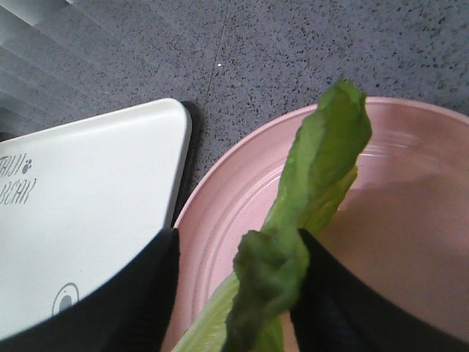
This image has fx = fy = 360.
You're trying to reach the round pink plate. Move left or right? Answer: Right.
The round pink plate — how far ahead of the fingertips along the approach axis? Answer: Approximately 4.5 centimeters.
